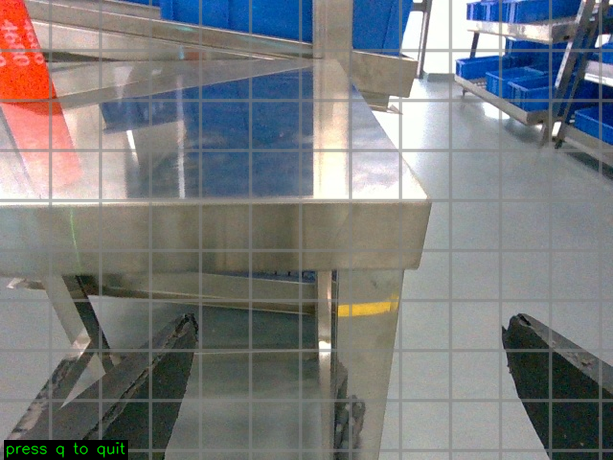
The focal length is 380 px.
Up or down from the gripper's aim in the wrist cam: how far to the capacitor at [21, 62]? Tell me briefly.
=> Approximately 3.4 centimeters up.
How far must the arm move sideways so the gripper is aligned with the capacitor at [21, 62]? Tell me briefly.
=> Roughly 28.2 centimeters left.
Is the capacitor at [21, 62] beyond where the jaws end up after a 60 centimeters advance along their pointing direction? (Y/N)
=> N
